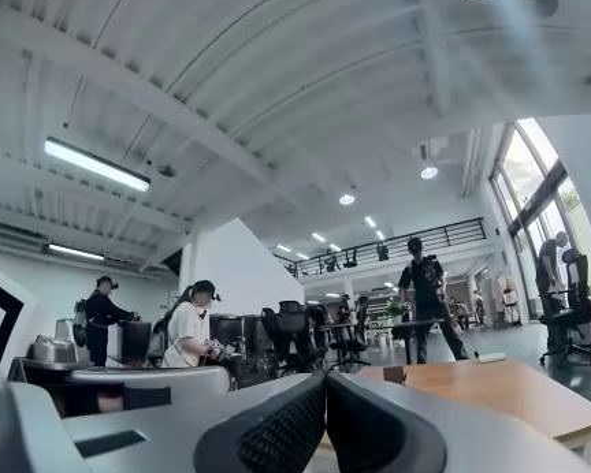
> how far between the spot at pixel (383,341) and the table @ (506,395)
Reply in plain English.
distance from the spot at pixel (383,341) to the table @ (506,395) is roughly 15.2 ft
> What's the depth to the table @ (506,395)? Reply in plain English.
The range from the camera to the table @ (506,395) is 1.2 ft.
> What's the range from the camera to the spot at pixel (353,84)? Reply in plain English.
The camera sees the spot at pixel (353,84) at a depth of 4.9 ft.
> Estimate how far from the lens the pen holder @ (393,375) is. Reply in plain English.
The camera sees the pen holder @ (393,375) at a depth of 2.0 ft.
